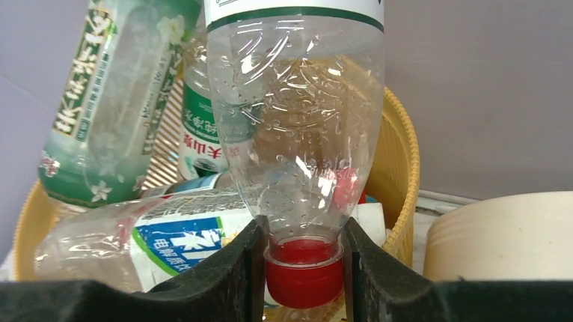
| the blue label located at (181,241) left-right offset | Left 61 mm. |
